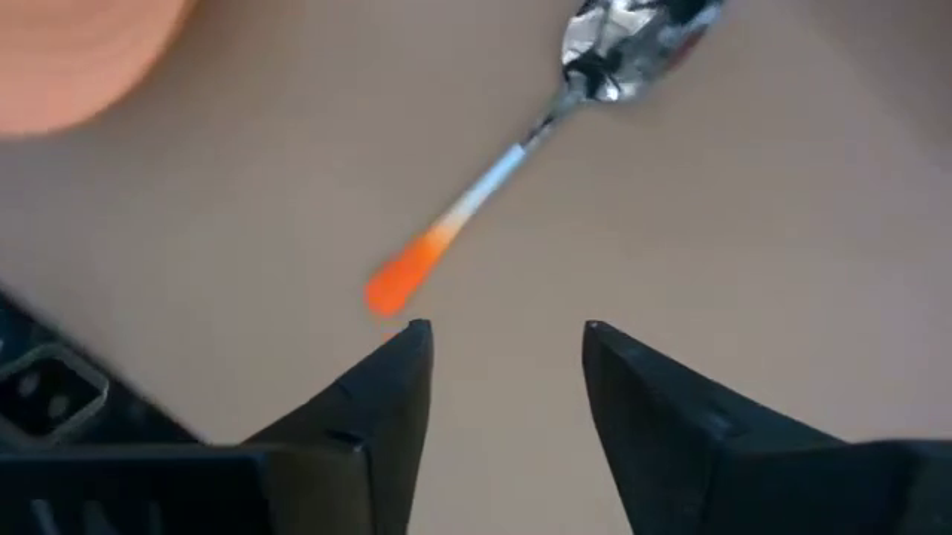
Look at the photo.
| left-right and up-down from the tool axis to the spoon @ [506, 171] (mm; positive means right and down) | 1, -27 |
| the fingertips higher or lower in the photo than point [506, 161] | lower |
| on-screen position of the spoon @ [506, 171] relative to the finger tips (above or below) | above |
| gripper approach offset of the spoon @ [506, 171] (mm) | 76 |
